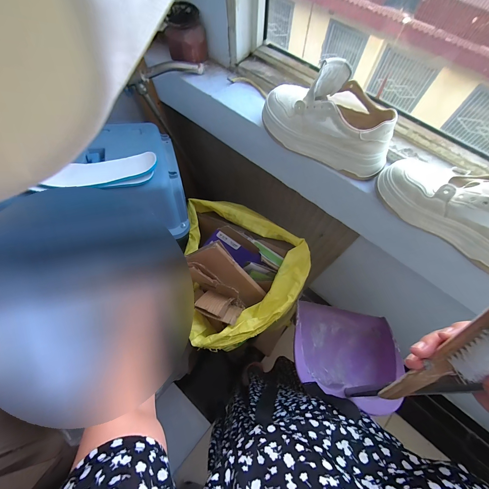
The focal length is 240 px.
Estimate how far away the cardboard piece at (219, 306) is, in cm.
59.2
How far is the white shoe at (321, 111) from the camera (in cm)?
42.9
